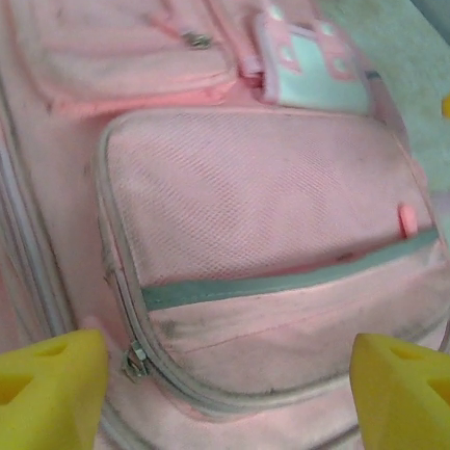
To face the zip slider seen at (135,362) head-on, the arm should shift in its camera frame down.
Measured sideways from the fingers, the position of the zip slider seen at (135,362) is 1.3 inches left.
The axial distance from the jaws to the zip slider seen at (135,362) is 1.5 inches.
